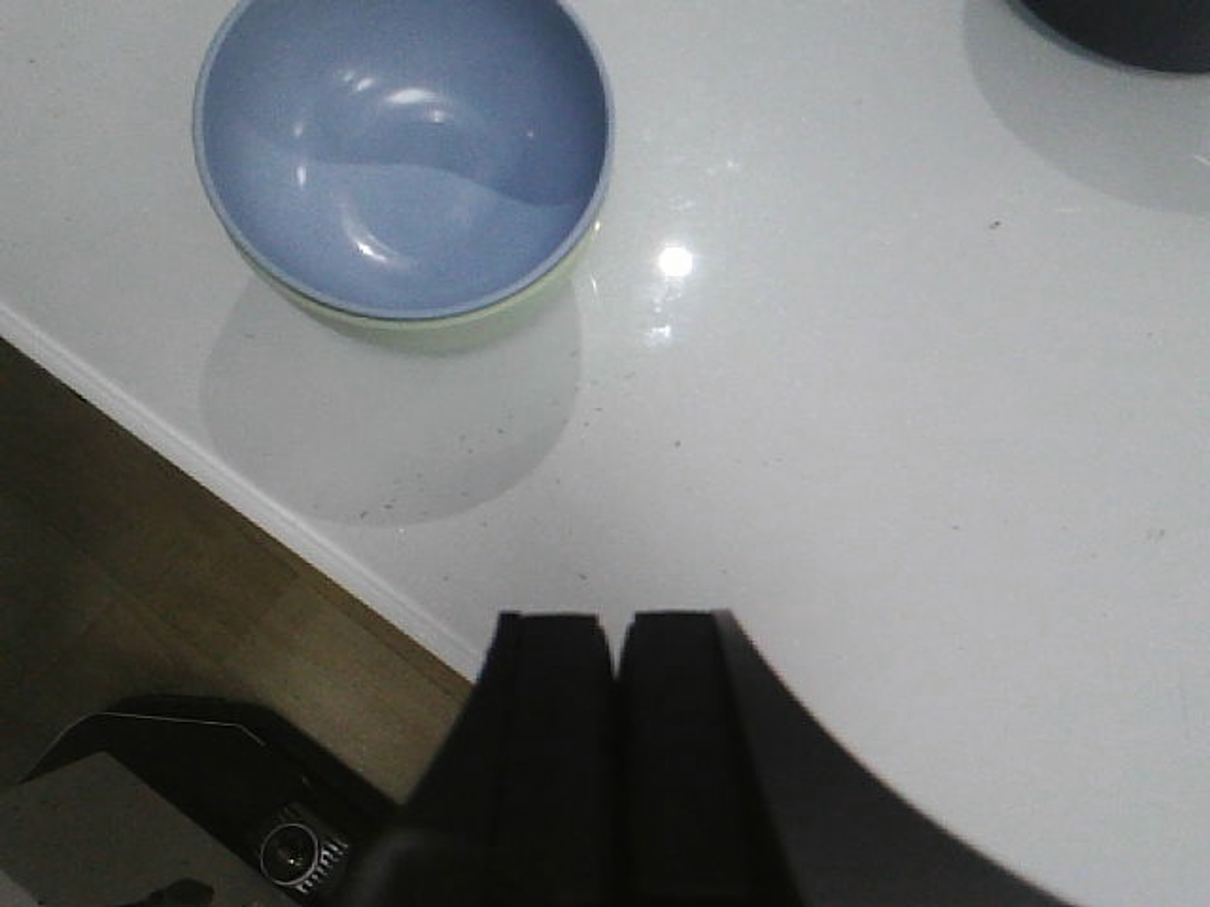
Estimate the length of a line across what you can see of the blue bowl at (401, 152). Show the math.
True size ≈ 13.1 cm
Edge pixels: (197, 162), (607, 162)
Apparent size = 607 − 197 = 410 px
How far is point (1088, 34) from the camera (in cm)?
42.5
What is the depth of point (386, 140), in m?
0.355
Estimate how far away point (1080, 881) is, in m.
0.298
